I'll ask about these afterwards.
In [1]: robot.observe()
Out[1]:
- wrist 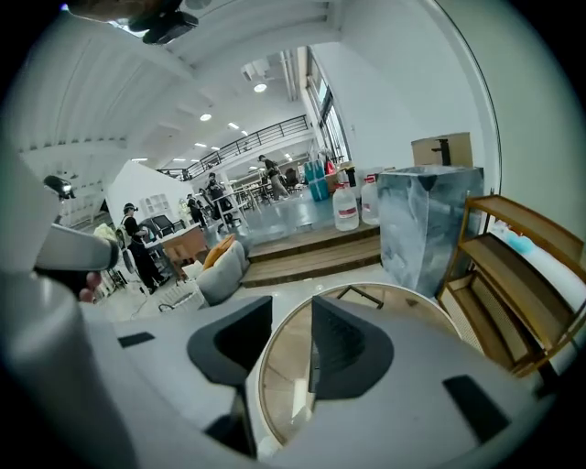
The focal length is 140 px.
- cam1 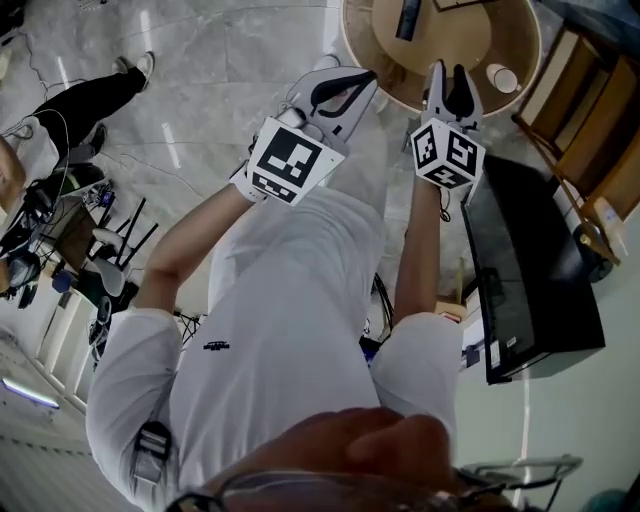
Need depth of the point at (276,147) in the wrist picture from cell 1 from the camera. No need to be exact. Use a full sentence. The estimated depth of the point at (276,147) in the wrist picture from cell 1 from the camera is 5.8m.
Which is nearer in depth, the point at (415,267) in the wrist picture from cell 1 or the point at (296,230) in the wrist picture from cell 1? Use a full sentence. From the camera's viewpoint, the closer of the point at (415,267) in the wrist picture from cell 1 and the point at (296,230) in the wrist picture from cell 1 is the point at (415,267) in the wrist picture from cell 1.
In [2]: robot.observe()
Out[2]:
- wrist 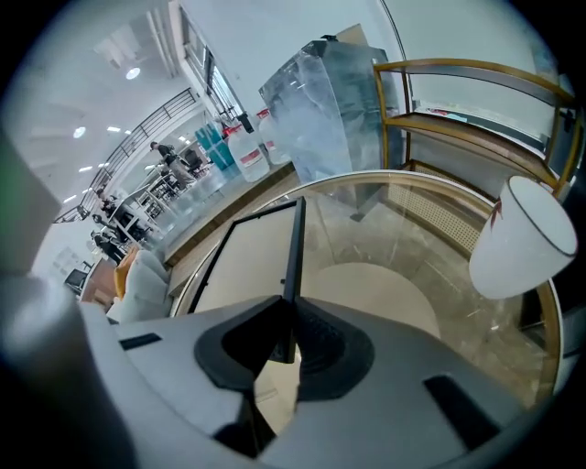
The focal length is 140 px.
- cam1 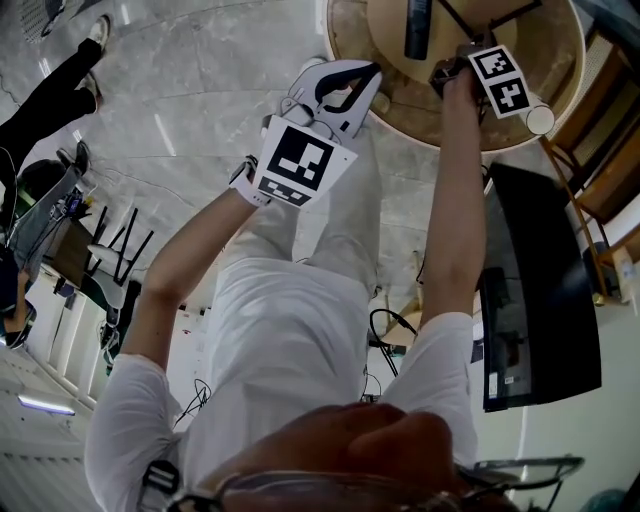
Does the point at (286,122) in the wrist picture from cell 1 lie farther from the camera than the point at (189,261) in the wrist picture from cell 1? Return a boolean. True
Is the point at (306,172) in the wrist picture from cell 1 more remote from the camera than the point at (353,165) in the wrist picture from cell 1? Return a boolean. True
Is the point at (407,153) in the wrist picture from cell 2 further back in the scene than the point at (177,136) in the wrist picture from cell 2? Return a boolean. False
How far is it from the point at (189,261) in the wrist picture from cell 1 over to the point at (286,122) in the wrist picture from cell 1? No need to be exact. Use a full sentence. The Euclidean distance from the point at (189,261) in the wrist picture from cell 1 to the point at (286,122) in the wrist picture from cell 1 measures 6.4m.
